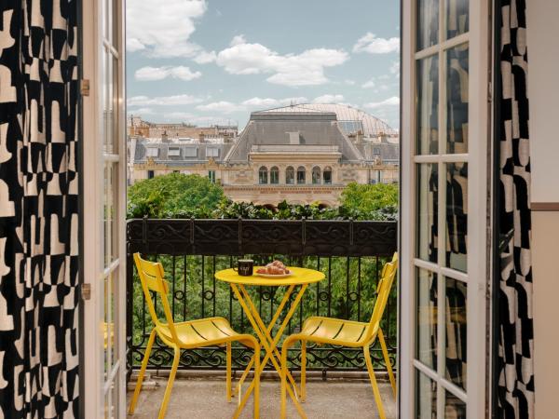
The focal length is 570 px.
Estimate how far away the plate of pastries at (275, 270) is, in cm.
370.3
